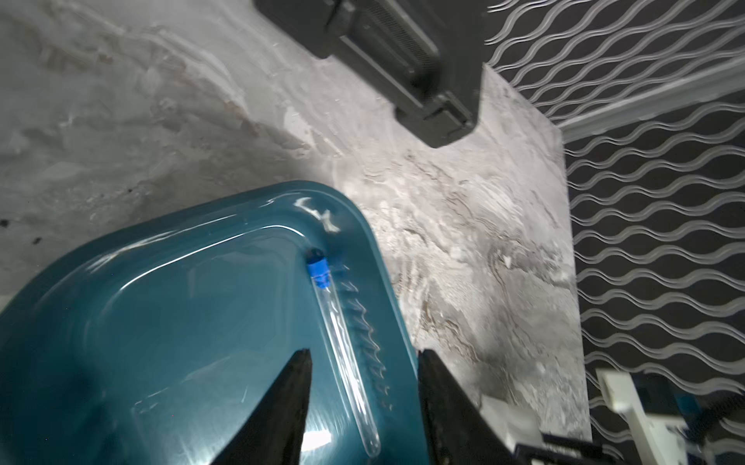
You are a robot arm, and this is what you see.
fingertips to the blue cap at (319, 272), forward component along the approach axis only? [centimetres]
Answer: 10.2 centimeters
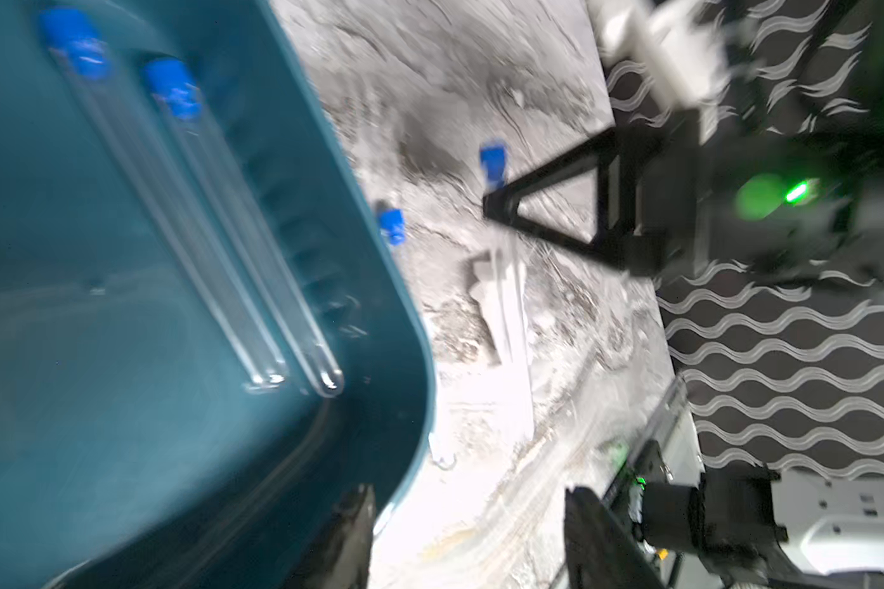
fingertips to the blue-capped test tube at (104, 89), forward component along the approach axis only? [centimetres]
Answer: 12.2 centimeters
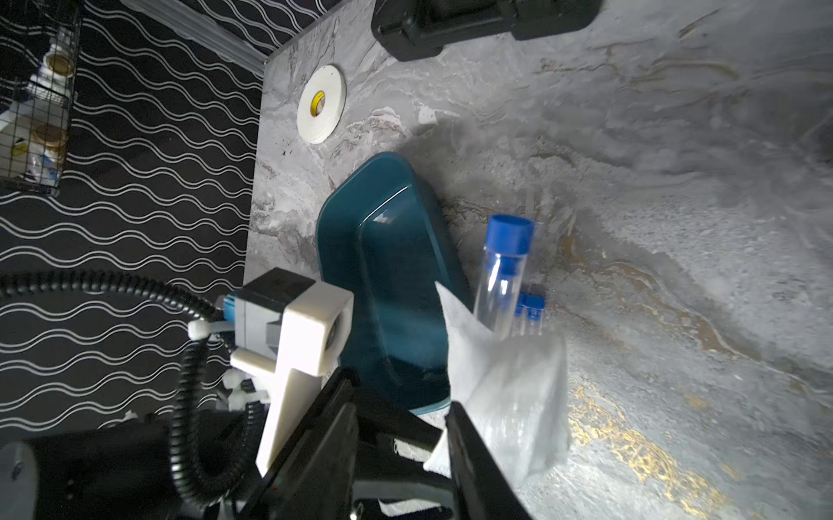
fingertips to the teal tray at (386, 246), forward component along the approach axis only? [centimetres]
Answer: 28.4 centimeters
